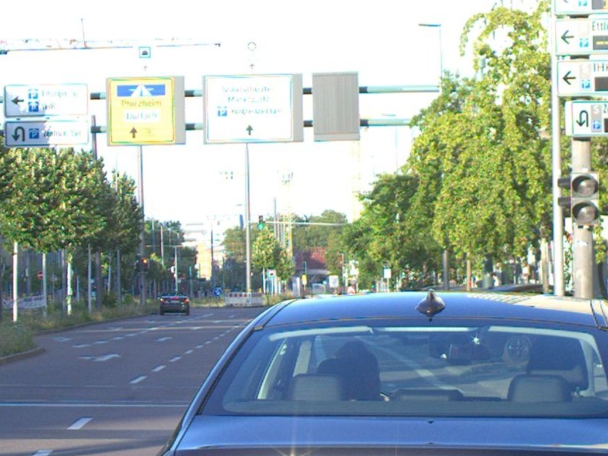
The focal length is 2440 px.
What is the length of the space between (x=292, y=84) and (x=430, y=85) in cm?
388

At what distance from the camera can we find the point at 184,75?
68.4 metres

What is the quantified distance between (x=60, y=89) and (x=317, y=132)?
7317 mm

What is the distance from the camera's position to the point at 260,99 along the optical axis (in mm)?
68260

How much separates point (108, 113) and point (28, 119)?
224cm

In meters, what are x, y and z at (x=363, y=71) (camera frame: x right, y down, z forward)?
(1.66, -4.33, 68.24)

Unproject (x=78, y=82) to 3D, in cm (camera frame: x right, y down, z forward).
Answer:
(-629, -405, 6832)

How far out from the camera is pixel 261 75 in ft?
224

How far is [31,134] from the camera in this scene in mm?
68248

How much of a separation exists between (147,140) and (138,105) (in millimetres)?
981

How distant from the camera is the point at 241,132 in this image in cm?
6822

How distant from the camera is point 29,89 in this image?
68.3 meters

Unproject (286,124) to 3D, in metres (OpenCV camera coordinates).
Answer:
(-0.49, -2.87, 68.21)

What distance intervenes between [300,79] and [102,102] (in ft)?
18.2

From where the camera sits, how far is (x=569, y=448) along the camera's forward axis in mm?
6845

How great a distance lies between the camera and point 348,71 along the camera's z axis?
224ft

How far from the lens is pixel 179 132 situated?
68265 millimetres

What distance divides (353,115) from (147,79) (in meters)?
5.83
